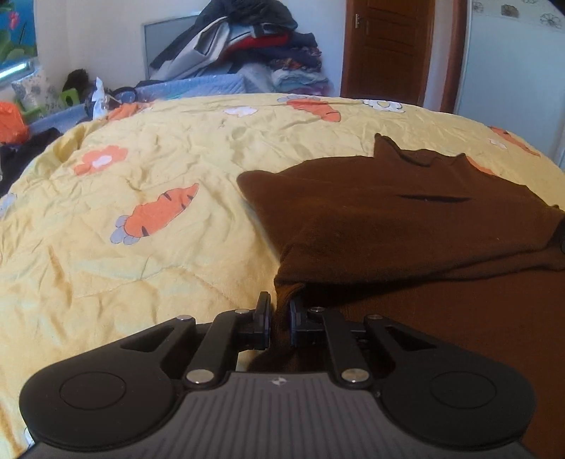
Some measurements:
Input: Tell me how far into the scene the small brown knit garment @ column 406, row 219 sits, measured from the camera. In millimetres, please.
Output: 194 millimetres
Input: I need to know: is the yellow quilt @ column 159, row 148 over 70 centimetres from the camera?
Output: no
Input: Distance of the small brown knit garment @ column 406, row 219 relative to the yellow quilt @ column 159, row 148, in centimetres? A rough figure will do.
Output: 32 centimetres
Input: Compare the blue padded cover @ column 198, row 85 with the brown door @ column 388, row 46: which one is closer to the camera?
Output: the blue padded cover
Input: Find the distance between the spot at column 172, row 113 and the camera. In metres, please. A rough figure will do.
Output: 0.45 metres
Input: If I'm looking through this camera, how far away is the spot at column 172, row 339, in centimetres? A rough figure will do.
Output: 8 centimetres
